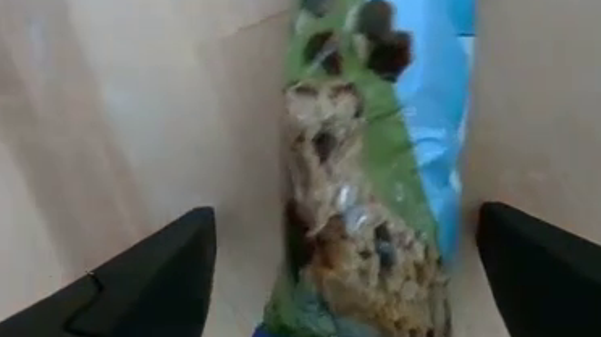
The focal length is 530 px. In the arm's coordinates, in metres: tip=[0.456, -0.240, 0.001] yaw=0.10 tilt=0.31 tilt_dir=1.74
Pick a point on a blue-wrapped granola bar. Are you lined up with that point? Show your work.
Blue-wrapped granola bar: pixel (383, 124)
Where the gripper would land: (346, 220)
Error right in the image ≈ 0.005 m
Error up in the image ≈ 0.021 m
Image right, in the arm's axes = (cos(yaw), sin(yaw)) = (cos(0.10), sin(0.10)) = (0.995, 0.100)
Image up, in the arm's axes = (-sin(yaw), cos(yaw)) = (-0.100, 0.995)
Move = error right × image right + error up × image up = 0.005 × (0.995, 0.100) + 0.021 × (-0.100, 0.995) = (0.003, 0.021) m
New position = tip + move = (0.456, -0.240) + (0.003, 0.021) = (0.459, -0.219) m
Length of the move = √(0.003² + 0.021²) = 0.021 m
Lined up (within 0.02 m)? 0.021 ≥ 0.02, so no
